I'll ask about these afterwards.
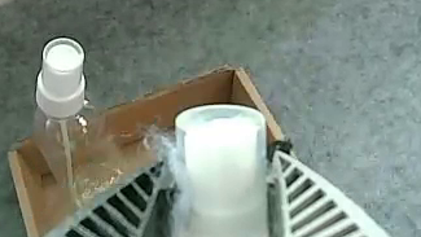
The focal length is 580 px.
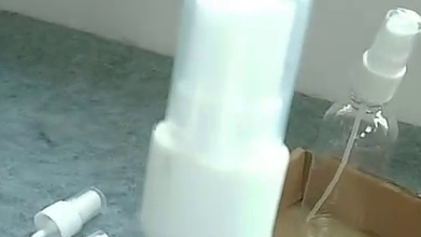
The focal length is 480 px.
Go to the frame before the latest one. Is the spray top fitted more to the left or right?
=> left
